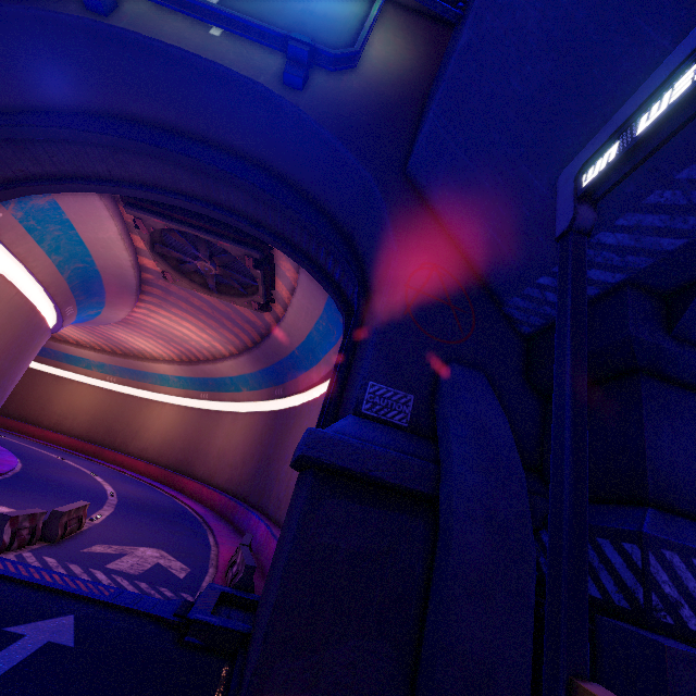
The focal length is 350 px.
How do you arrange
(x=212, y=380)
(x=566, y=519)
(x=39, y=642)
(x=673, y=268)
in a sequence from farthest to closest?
(x=212, y=380) > (x=39, y=642) > (x=673, y=268) > (x=566, y=519)

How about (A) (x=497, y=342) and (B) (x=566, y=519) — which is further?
(A) (x=497, y=342)

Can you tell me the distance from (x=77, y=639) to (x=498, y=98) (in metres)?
11.6

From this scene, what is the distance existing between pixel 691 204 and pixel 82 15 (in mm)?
13089

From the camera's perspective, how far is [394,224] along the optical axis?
7.97 meters

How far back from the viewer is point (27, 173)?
11.6 metres

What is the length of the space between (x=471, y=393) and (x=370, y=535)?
2.88 meters

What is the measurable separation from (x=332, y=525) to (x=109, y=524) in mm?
13207

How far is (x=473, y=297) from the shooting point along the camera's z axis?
7.66m

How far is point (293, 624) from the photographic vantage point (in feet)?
15.3

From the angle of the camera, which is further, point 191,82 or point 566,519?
point 191,82

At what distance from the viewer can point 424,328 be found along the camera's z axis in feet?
23.5

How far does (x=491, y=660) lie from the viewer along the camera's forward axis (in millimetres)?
3809

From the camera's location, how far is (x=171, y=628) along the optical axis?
7.19 m

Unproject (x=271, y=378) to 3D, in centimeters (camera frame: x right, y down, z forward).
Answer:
(-572, 231, 2595)

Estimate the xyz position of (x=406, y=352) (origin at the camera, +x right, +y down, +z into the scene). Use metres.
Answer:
(1.15, 0.10, 6.88)

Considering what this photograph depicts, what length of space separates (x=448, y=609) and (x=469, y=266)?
21.2ft

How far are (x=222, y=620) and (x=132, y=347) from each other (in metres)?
38.0

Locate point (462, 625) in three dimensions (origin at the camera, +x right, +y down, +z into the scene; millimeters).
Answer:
(1298, 3144, 3938)

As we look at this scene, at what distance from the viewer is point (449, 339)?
7.17 meters

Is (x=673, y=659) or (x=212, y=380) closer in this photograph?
(x=673, y=659)

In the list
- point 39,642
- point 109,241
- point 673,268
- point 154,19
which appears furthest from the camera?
point 109,241

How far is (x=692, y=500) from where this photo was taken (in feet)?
14.9
